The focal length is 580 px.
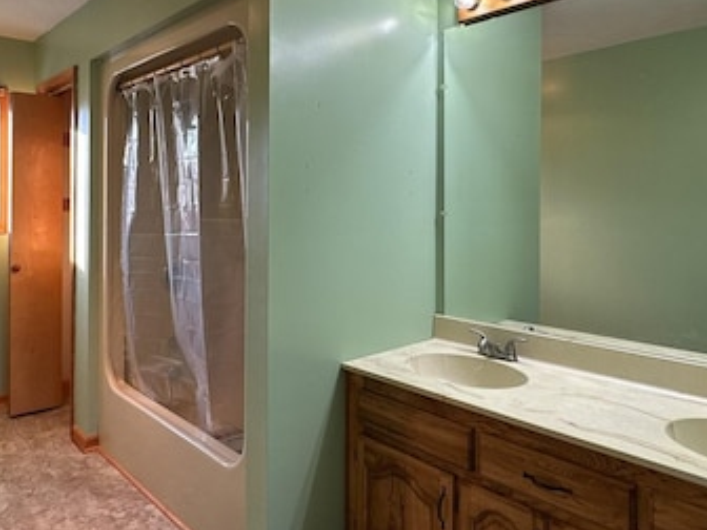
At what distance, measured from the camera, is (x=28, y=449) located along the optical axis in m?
3.16

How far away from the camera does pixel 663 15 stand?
6.27 feet

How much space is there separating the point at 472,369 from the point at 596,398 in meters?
0.52

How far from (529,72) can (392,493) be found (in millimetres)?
1638

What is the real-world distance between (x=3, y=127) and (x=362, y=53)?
2.77 m

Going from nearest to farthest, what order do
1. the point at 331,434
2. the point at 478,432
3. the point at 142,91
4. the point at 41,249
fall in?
the point at 478,432, the point at 331,434, the point at 142,91, the point at 41,249

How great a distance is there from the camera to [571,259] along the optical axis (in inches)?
86.3

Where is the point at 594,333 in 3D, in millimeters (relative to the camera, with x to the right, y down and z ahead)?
(849, 235, 2136)

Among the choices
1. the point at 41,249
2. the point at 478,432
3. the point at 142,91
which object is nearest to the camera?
the point at 478,432

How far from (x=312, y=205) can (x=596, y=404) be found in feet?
3.52

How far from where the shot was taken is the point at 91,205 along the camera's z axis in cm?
305

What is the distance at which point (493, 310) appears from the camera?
7.94 feet

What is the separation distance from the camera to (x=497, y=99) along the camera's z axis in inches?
94.2

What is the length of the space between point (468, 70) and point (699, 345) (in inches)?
52.2

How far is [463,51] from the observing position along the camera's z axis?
7.87 ft

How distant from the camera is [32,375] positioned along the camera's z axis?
3.64 meters

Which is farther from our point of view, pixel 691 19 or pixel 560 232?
pixel 560 232

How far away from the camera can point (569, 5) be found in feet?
6.82

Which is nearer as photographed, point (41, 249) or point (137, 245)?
point (137, 245)

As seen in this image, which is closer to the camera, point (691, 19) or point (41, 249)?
point (691, 19)

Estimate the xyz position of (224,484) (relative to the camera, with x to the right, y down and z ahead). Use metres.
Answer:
(-0.49, 0.81, 2.19)

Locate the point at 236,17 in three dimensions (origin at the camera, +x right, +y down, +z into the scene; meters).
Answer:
(-0.43, -0.91, 2.07)

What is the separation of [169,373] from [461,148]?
1.70m
